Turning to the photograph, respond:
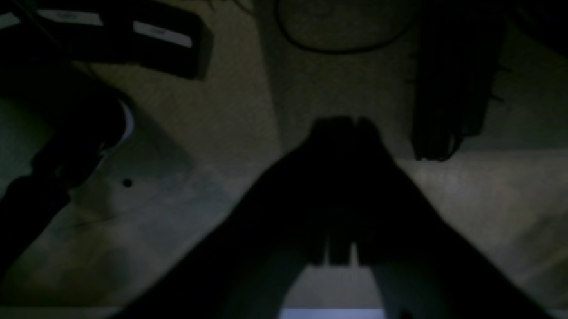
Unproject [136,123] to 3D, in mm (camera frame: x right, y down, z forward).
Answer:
(-300, -75, 776)

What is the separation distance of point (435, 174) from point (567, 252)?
1.569 feet

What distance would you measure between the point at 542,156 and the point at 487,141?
131 millimetres

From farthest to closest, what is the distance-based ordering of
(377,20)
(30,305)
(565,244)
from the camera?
1. (30,305)
2. (565,244)
3. (377,20)

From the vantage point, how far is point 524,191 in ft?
2.41

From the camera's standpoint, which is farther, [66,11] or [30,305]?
[30,305]

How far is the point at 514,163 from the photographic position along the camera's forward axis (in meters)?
0.69

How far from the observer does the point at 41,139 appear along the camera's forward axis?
842mm

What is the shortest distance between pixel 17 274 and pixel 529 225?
1528 mm

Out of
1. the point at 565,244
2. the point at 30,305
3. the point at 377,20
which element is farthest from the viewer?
the point at 30,305

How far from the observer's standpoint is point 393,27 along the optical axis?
568 mm

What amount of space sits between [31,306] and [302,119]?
1255mm

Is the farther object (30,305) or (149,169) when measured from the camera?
(30,305)

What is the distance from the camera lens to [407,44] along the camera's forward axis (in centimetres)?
58.1

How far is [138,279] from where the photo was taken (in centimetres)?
115.4

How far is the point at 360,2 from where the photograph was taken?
1.820 feet

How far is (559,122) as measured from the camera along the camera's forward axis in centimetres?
62.0

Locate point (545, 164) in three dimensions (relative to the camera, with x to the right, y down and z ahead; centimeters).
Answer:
(56.6, 1.2, 68.3)

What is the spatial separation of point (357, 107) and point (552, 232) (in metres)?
0.62

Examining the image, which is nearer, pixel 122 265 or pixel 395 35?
pixel 395 35

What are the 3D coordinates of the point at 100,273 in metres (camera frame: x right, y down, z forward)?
(-0.556, 0.353, 1.163)

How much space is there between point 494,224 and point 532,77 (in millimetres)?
396

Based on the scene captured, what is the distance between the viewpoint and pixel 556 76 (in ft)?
1.87
